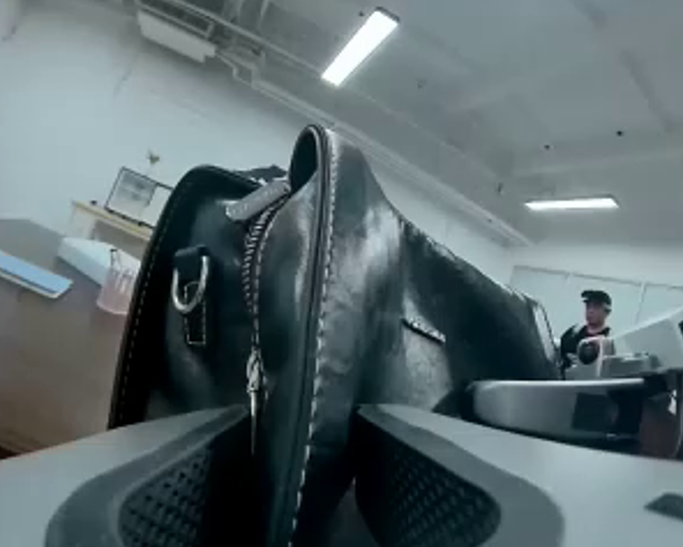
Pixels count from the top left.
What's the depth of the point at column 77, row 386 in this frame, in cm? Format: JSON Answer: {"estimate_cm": 39.7}
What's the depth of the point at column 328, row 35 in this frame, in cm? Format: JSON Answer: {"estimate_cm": 359.0}
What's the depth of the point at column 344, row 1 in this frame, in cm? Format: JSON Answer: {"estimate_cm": 299.5}
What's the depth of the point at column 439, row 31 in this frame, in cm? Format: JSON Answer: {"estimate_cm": 309.6}
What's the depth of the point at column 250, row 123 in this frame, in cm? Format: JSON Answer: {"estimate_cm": 419.3}
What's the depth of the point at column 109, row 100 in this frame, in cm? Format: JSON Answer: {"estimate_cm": 342.3}
